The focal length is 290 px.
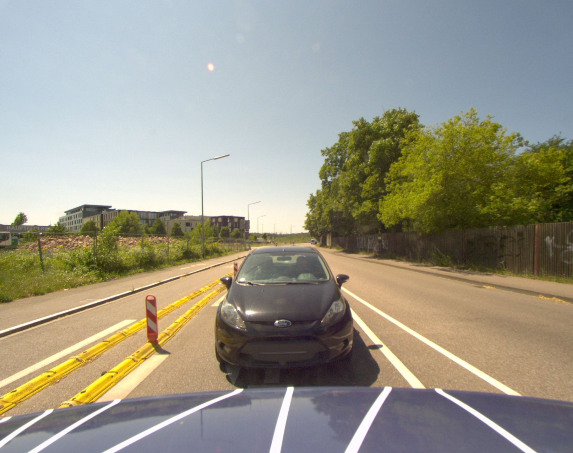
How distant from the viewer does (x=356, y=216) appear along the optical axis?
22880mm

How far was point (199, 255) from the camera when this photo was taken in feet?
81.0

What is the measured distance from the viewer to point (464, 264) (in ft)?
48.4

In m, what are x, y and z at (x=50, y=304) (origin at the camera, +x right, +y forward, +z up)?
(-6.42, 7.85, -2.14)

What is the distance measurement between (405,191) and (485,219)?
6038 millimetres

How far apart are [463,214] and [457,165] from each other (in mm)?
2483

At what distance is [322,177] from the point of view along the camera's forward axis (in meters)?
35.7

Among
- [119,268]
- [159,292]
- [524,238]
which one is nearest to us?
[159,292]

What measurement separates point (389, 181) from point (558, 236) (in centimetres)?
1270

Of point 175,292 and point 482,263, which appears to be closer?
point 175,292

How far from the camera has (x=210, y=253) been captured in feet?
90.5

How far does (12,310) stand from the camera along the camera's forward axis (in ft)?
23.7

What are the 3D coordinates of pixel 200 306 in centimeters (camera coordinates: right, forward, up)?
(-219, 729, -203)

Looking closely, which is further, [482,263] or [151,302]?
[482,263]

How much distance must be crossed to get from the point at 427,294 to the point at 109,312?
29.6ft

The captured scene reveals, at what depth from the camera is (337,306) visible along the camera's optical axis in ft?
11.5

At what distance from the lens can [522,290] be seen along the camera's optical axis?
9042mm

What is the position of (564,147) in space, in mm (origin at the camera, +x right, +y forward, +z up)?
(48317, 50077, 13598)

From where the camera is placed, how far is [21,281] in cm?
990

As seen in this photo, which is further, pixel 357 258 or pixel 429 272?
pixel 357 258

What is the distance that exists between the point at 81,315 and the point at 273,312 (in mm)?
6034

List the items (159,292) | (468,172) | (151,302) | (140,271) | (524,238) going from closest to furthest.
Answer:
(151,302)
(159,292)
(524,238)
(140,271)
(468,172)

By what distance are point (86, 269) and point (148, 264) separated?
4270mm
